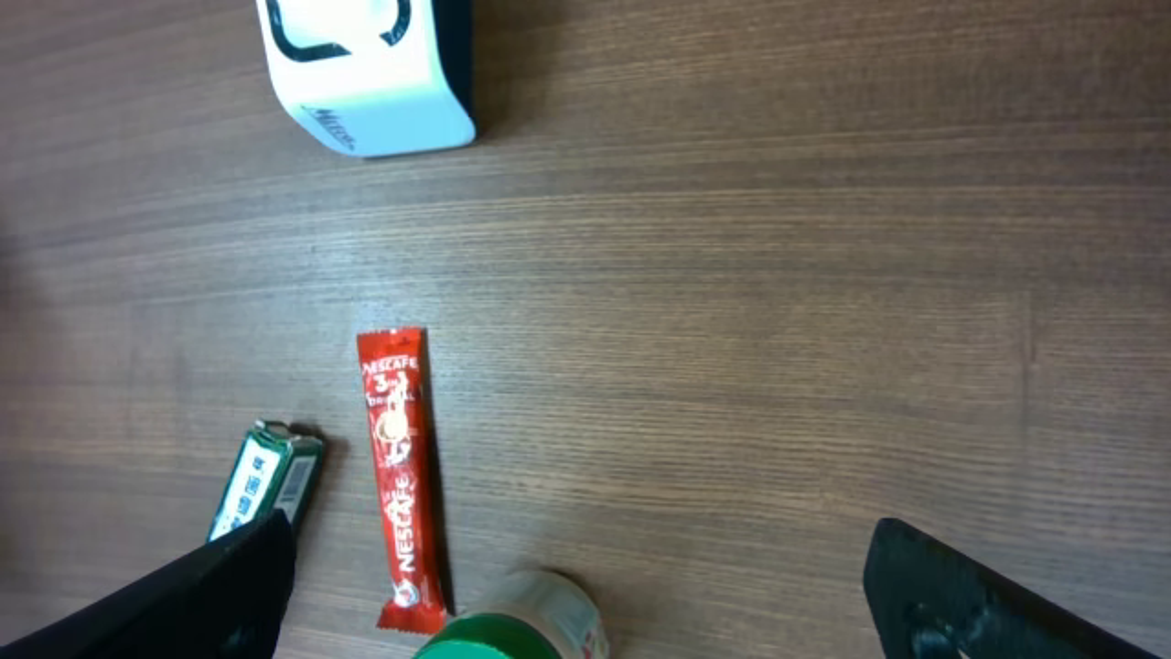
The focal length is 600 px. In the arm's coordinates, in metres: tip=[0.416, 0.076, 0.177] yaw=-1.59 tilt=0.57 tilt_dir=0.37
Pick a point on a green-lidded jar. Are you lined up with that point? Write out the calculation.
Green-lidded jar: pixel (535, 621)
Going straight down, the gripper lands at: (675, 443)
Gap right in the picture ≈ -0.050 m
Gap up in the picture ≈ -0.066 m
Picture right, in the arm's axes = (cos(yaw), sin(yaw)) = (cos(-1.59), sin(-1.59)) = (-0.019, -1.000)
Picture up, in the arm's axes = (-sin(yaw), cos(yaw)) = (1.000, -0.019)
Move = gap right * picture right + gap up * picture up = -0.050 * (-0.019, -1.000) + (-0.066) * (1.000, -0.019) = (-0.065, 0.051) m
Goal = tip + move = (0.416, 0.076) + (-0.065, 0.051) = (0.351, 0.127) m
Length of the move = sqrt((-0.065)^2 + 0.051^2) = 0.083 m
Lined up (within 0.02 m)? 0.083 >= 0.02, so no
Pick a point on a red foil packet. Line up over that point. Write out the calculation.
Red foil packet: pixel (412, 612)
Going straight down, the gripper lands at: (675, 443)
Gap right in the picture ≈ -0.131 m
Gap up in the picture ≈ -0.088 m
Picture right, in the arm's axes = (cos(yaw), sin(yaw)) = (cos(-1.59), sin(-1.59)) = (-0.019, -1.000)
Picture up, in the arm's axes = (-sin(yaw), cos(yaw)) = (1.000, -0.019)
Move = gap right * picture right + gap up * picture up = -0.131 * (-0.019, -1.000) + (-0.088) * (1.000, -0.019) = (-0.086, 0.133) m
Goal = tip + move = (0.416, 0.076) + (-0.086, 0.133) = (0.330, 0.209) m
Length of the move = sqrt((-0.086)^2 + 0.133^2) = 0.158 m
Already lined up (within 0.02 m)? 0.158 >= 0.02, so no
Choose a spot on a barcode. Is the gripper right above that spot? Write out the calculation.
Barcode: pixel (290, 493)
Going straight down, the gripper lands at: (675, 443)
Gap right in the picture ≈ -0.198 m
Gap up in the picture ≈ -0.031 m
Picture right, in the arm's axes = (cos(yaw), sin(yaw)) = (cos(-1.59), sin(-1.59)) = (-0.019, -1.000)
Picture up, in the arm's axes = (-sin(yaw), cos(yaw)) = (1.000, -0.019)
Move = gap right * picture right + gap up * picture up = -0.198 * (-0.019, -1.000) + (-0.031) * (1.000, -0.019) = (-0.027, 0.199) m
Goal = tip + move = (0.416, 0.076) + (-0.027, 0.199) = (0.389, 0.275) m
Length of the move = sqrt((-0.027)^2 + 0.199^2) = 0.201 m
Lined up (within 0.02 m)? 0.201 >= 0.02, so no
